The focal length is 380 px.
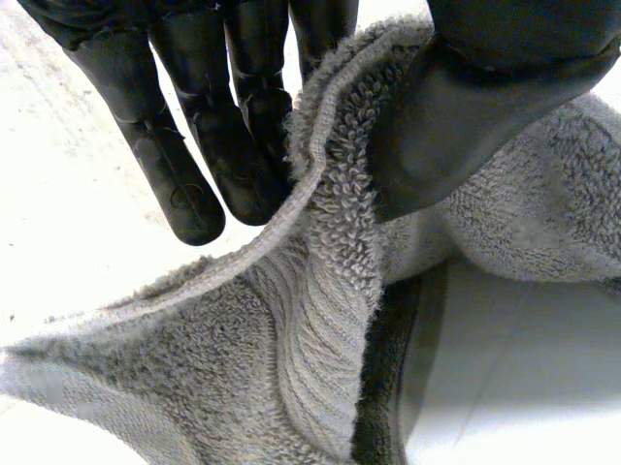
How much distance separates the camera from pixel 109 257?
57.4 cm

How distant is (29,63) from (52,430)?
18.78 inches

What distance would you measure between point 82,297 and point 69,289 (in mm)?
22

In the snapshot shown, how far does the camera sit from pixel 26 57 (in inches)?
20.43

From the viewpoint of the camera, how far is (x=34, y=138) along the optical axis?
0.521 meters

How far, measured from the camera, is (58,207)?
1.757 ft

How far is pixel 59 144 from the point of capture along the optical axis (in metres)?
0.539

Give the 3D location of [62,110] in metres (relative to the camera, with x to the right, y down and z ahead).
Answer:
(-0.358, -0.180, 0.543)

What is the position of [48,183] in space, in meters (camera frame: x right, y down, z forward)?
(-0.369, -0.073, 0.528)

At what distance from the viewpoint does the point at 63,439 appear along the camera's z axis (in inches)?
15.49

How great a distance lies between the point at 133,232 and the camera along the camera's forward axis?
0.597 m

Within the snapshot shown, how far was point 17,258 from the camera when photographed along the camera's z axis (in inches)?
19.86

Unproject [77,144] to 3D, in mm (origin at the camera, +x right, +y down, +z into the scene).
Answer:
(-343, -134, 553)

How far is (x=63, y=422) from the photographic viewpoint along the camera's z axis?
0.421 metres

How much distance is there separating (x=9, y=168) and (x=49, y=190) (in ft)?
0.171
